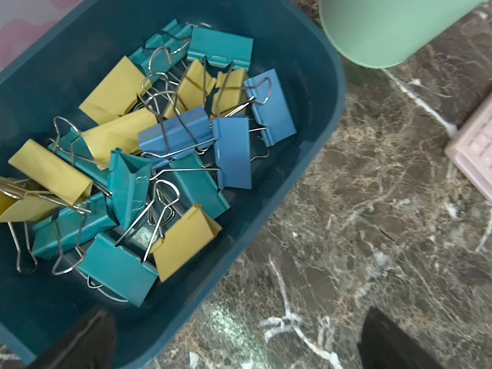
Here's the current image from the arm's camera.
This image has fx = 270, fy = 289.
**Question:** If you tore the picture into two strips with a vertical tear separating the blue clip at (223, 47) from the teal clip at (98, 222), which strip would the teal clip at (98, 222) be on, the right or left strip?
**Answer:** left

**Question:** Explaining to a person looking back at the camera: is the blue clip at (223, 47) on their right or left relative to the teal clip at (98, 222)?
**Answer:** left

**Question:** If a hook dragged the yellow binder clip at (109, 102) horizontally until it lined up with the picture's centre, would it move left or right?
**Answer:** right

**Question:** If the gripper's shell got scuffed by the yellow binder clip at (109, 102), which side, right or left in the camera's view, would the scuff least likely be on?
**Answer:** right

